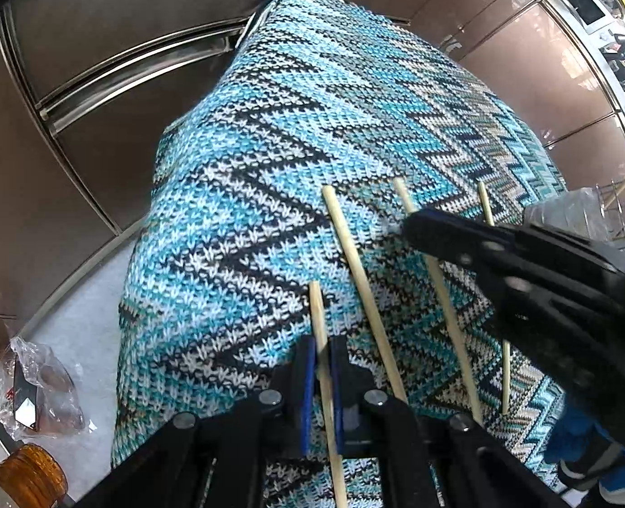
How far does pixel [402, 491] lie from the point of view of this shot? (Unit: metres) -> 0.041 m
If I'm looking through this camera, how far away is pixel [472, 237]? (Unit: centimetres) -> 10.3 cm
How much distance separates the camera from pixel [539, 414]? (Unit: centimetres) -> 18.6 cm
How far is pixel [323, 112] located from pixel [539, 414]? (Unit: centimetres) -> 35.4 cm
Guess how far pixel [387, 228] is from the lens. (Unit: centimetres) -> 15.2 cm
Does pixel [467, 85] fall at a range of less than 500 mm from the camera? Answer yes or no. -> Yes
